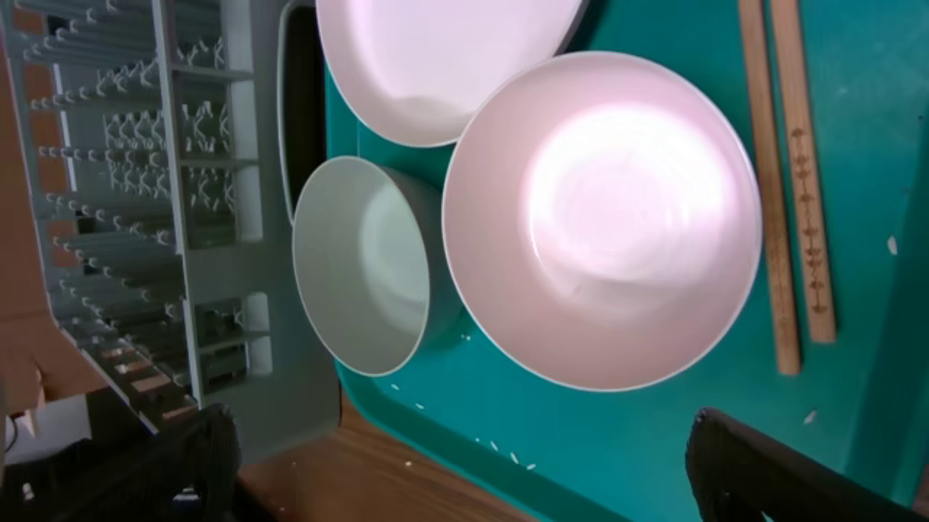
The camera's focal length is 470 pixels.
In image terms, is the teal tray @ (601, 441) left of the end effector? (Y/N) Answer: N
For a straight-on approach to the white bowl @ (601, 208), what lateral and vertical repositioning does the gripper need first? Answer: Right by 6.1 centimeters / up by 0.6 centimeters
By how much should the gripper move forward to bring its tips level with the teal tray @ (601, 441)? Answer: 9.9 centimeters
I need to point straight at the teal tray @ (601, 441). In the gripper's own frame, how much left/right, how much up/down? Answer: Right by 6.8 centimeters / down by 10.4 centimeters
